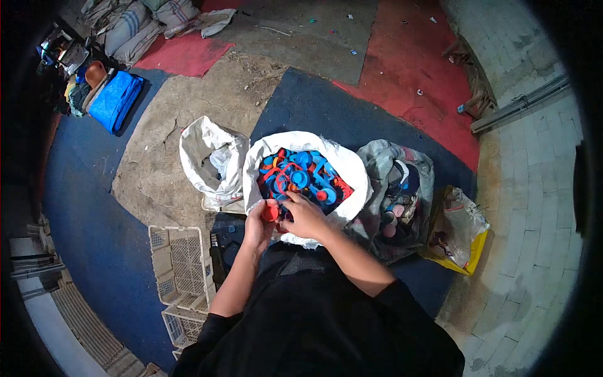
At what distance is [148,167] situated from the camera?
138.0 cm

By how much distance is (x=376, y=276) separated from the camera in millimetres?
359

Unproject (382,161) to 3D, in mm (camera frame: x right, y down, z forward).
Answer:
(353, -115, 715)

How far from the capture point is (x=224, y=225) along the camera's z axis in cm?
142.7

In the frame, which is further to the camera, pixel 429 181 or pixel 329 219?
pixel 429 181

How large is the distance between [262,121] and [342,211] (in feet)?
3.929

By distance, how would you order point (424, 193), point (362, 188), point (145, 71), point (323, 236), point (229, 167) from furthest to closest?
point (145, 71) > point (424, 193) > point (229, 167) > point (362, 188) > point (323, 236)

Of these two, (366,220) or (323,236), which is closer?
(323,236)

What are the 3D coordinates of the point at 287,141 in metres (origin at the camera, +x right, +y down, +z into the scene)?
(-0.025, -0.147, 0.581)

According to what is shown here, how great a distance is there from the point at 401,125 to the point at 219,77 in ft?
5.723

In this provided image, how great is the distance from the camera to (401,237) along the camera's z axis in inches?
30.28

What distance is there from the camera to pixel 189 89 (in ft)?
4.704

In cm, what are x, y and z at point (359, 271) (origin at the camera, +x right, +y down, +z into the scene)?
(13.8, 17.6, 37.3)

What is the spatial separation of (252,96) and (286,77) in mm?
363

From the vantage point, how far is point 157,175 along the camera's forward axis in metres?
1.386

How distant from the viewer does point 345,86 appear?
5.145 ft

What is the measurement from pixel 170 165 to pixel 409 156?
1.740m

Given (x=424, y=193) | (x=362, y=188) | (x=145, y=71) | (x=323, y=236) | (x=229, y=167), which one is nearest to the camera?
(x=323, y=236)

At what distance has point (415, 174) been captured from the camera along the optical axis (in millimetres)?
831

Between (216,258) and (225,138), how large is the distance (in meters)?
0.684

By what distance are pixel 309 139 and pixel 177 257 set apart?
1.023m

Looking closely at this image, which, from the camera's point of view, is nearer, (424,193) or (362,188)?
(362,188)

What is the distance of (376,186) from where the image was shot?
705 mm
